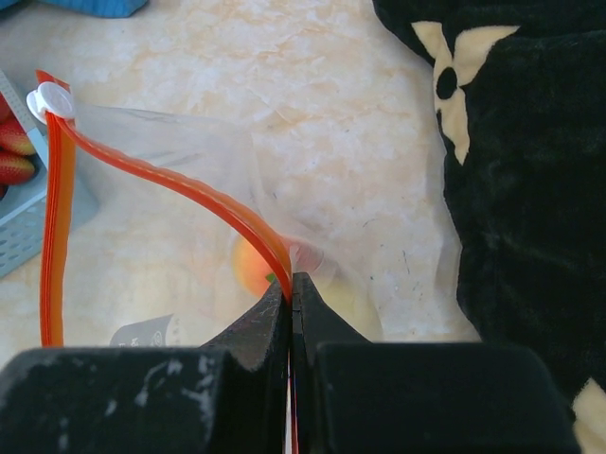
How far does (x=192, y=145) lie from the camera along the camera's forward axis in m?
0.411

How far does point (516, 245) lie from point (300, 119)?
0.255 m

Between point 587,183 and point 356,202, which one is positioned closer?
point 587,183

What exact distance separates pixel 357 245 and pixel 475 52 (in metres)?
0.201

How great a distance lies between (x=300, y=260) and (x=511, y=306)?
7.28 inches

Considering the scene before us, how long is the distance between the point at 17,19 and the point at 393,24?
46.5 cm

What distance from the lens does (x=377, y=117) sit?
417 mm

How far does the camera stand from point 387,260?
0.378 m

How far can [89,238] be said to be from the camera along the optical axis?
39.1cm

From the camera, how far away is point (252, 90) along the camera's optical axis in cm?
43.1

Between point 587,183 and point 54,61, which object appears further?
point 54,61

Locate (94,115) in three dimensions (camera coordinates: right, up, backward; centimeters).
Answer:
(-24.1, 13.2, -42.5)

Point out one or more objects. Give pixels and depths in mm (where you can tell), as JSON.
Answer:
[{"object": "clear zip-top bag", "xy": [190, 142]}, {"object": "orange-pink peach", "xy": [248, 270], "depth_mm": 377}]

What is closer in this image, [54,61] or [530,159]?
[530,159]

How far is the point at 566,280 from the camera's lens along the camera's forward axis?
9.40 inches

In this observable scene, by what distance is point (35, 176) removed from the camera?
40.5 centimetres

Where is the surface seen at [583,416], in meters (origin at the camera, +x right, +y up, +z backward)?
(0.167, -0.111, -0.218)

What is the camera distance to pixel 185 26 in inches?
17.93
